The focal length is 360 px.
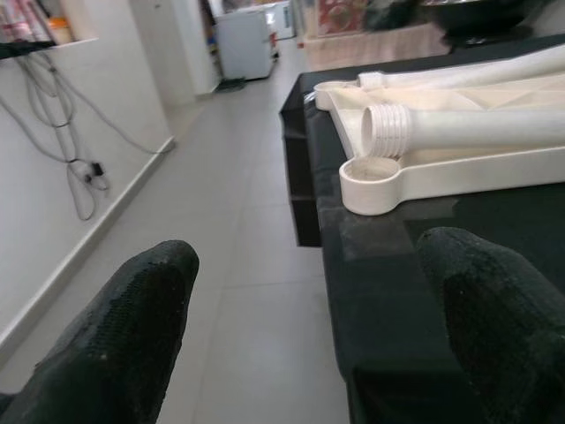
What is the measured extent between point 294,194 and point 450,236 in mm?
947

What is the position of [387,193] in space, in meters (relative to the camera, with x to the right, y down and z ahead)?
(0.085, -0.017, 0.306)

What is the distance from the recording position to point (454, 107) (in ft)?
1.529

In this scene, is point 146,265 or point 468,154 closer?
point 146,265

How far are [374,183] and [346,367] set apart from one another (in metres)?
0.153

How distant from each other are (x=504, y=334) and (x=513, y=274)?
1.2cm

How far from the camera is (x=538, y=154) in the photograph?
11.63 inches

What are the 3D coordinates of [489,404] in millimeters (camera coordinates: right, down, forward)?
(40, 38, 71)

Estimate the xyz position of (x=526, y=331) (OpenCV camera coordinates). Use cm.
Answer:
(4.0, 2.0, 6.0)

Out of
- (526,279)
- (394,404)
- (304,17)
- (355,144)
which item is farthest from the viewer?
(304,17)

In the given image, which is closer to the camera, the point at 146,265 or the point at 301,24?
the point at 146,265

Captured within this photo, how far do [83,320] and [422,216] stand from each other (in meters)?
0.290

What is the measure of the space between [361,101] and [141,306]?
0.521 meters

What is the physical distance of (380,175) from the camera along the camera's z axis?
1.038 ft

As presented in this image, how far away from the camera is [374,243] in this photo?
0.956ft

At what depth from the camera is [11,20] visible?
134.6cm

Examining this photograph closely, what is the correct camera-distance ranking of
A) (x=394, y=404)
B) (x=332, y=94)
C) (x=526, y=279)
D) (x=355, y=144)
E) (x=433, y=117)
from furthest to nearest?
(x=332, y=94) > (x=355, y=144) > (x=433, y=117) > (x=394, y=404) > (x=526, y=279)

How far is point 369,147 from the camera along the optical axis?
308 mm

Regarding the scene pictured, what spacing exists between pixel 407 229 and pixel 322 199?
0.296ft

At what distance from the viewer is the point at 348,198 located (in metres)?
0.318

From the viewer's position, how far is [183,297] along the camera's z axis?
89mm

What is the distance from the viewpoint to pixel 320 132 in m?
0.494
